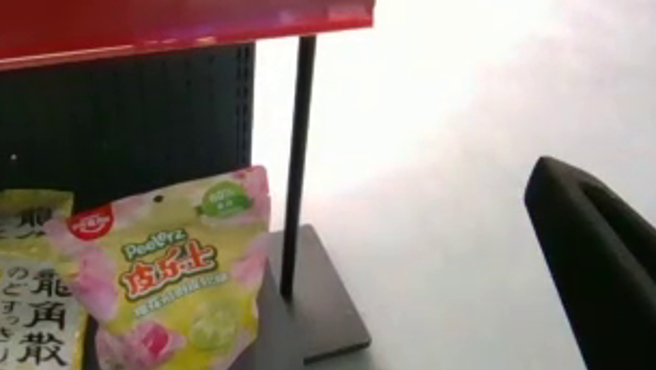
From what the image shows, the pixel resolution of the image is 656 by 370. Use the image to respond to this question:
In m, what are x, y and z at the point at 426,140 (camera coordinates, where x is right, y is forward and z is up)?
(0.221, 1.709, 0.101)

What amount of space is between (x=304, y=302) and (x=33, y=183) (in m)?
0.65

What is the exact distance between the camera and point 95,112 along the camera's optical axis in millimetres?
738

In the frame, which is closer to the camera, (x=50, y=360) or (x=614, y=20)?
(x=50, y=360)

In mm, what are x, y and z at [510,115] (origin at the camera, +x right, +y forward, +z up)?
(428, 1811, 166)

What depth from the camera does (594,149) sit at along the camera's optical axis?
68.98 inches

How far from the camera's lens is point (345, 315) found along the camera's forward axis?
1.30 m

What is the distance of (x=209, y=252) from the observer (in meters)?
0.56

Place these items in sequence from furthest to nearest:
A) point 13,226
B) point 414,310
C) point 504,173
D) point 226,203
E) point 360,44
point 360,44, point 504,173, point 414,310, point 13,226, point 226,203

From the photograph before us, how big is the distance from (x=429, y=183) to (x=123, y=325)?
3.691ft

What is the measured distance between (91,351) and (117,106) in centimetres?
26.5

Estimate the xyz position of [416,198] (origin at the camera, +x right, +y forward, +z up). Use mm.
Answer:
(182, 1572, -31)

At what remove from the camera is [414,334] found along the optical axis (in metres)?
1.32

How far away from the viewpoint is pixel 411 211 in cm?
154.4

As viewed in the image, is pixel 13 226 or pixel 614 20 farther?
pixel 614 20

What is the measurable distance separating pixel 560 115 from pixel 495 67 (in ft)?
0.70

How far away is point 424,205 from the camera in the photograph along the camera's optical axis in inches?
61.38

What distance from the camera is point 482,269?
1446mm

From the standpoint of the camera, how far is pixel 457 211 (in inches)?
61.36

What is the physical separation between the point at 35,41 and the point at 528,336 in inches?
47.01

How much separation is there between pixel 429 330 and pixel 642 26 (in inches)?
49.31

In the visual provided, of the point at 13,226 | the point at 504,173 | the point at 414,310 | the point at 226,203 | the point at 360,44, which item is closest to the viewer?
the point at 226,203

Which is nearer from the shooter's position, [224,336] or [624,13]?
[224,336]
